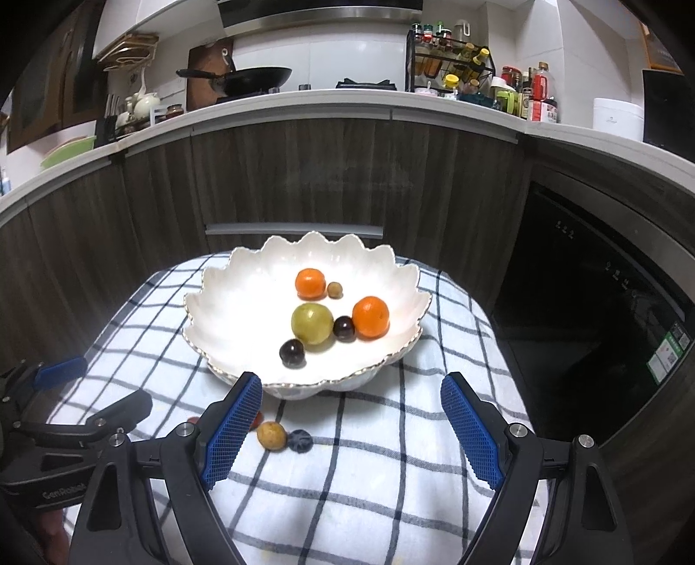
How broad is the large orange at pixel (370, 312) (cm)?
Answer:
Best guess: 4.2 cm.
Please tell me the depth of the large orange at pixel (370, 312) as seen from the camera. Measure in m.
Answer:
It's 0.297 m away.
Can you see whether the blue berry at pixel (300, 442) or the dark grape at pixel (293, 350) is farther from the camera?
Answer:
Farther: the dark grape
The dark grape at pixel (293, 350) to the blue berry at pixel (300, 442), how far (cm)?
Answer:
~9.8 cm
